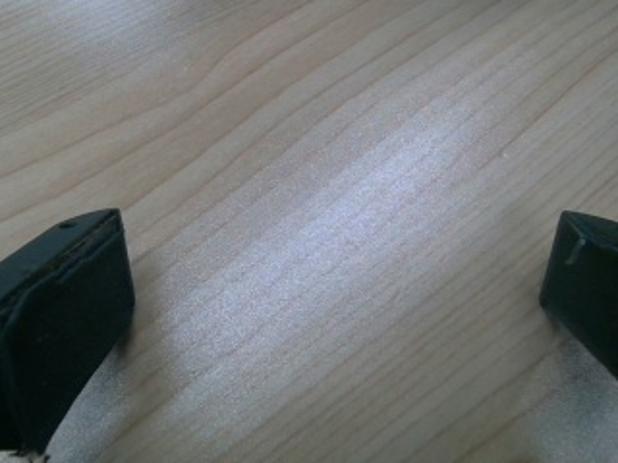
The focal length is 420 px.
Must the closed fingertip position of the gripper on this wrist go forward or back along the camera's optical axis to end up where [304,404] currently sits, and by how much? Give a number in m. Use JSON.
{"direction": "back", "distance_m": 0.022}

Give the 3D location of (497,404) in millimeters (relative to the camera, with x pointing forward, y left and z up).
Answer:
(89, -41, -37)

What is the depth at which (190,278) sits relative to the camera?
3.90 inches

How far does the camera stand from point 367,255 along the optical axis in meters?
0.102

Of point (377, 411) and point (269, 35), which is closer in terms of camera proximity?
point (377, 411)

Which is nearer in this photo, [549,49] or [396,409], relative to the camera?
[396,409]

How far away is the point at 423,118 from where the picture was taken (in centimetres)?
11.8

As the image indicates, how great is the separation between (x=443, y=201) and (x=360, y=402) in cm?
5.3

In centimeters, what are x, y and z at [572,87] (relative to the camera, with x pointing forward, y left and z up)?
(12.3, -7.8, 4.3)

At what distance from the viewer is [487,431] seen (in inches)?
3.44

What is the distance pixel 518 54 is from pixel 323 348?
0.107 metres

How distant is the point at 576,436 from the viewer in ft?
0.286

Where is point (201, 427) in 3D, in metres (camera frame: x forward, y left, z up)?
(0.087, 0.022, -0.041)

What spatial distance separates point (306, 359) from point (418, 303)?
0.029m

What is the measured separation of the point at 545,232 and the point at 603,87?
0.055 meters

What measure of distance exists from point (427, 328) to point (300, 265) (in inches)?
1.29

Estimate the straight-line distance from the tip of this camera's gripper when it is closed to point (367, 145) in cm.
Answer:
2.6

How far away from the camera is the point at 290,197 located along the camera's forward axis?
10.8 cm

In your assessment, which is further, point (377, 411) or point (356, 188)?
point (356, 188)

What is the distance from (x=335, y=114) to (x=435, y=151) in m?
0.029

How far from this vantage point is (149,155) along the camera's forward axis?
4.40 inches

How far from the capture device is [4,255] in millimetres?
99

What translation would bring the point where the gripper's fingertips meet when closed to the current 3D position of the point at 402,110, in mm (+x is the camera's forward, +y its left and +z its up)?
(7, -16, 36)

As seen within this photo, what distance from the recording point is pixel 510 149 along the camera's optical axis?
0.375ft

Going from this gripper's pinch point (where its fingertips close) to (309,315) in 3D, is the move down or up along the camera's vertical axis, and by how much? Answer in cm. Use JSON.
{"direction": "down", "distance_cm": 1.7}
